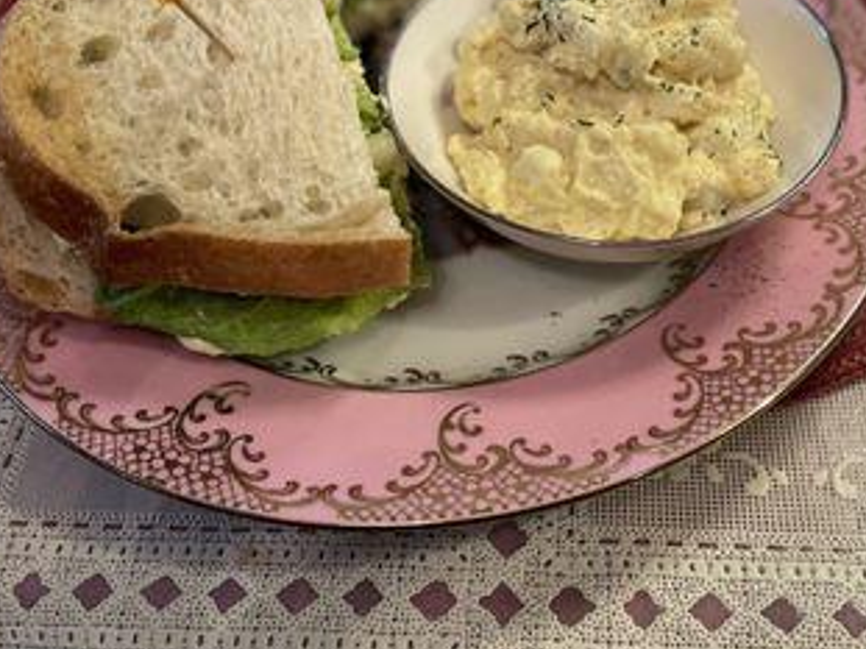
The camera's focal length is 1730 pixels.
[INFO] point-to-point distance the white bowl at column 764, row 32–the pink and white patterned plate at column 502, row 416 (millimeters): 145
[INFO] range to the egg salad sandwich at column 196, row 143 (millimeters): 448
